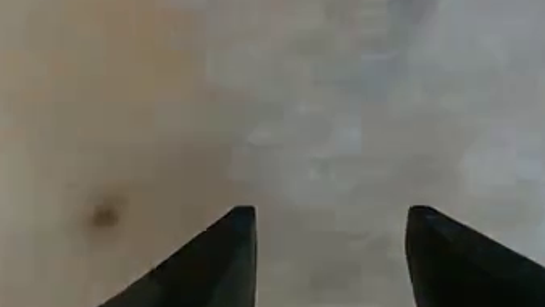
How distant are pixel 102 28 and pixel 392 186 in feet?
0.227

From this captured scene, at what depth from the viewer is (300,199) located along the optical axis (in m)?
0.110

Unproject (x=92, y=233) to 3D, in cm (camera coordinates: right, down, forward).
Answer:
(-3.6, 1.6, 10.5)

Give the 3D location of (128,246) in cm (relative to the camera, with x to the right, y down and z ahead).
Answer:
(-2.9, 1.8, 10.6)

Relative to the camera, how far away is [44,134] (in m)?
0.105

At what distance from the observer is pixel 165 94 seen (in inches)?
4.24

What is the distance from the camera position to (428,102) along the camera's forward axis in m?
0.114

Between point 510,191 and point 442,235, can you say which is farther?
point 510,191

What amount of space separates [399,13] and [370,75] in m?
0.016

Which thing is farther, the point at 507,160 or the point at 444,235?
the point at 507,160

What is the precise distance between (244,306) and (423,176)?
49 millimetres

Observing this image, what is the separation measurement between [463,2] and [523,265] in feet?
0.214

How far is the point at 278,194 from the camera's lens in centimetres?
11.0

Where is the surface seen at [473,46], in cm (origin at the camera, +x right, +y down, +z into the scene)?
(4.5, -2.4, 11.6)

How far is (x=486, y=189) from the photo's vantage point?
0.115m

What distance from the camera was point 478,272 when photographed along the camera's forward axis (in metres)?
0.074

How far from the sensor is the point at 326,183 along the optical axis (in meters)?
0.111

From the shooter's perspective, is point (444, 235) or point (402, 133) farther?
point (402, 133)

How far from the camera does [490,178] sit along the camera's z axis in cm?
11.5

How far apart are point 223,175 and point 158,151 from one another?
0.046 ft
